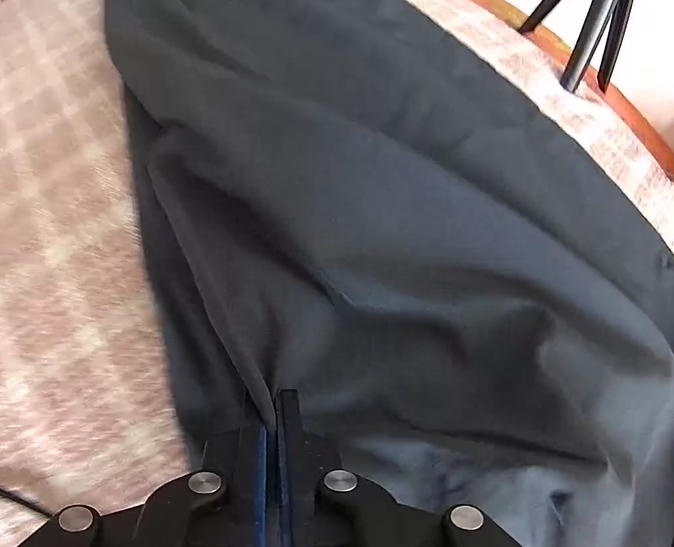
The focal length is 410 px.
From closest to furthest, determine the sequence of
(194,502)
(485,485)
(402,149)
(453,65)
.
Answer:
(194,502), (485,485), (402,149), (453,65)

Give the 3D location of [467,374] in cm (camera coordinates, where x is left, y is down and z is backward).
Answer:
(-5.4, 3.9, -15.4)

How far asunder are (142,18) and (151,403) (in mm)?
265

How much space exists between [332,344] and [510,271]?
0.088 metres

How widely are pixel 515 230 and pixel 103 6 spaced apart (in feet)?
1.140

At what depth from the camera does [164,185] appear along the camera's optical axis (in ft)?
0.534

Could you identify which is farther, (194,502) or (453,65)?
(453,65)

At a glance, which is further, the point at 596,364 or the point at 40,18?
the point at 40,18

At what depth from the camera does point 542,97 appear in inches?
10.54

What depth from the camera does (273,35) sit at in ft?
0.736

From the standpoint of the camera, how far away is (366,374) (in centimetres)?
15.0

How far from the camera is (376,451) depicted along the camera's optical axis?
0.139 m

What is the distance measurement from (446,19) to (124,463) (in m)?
0.390

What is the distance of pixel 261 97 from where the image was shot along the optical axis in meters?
0.189

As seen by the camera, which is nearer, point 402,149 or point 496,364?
point 496,364

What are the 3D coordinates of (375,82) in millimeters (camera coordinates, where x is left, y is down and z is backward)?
(-26, -108, -213)

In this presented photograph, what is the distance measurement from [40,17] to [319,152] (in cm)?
35.1

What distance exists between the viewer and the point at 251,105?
18.5 centimetres

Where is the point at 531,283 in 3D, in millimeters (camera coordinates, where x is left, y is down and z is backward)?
(-90, 3, -172)

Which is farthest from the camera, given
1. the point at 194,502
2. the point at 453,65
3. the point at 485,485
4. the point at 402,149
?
the point at 453,65

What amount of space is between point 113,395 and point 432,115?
207 millimetres

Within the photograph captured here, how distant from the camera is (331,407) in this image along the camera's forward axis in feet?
0.469

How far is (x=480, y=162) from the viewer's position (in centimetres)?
20.0
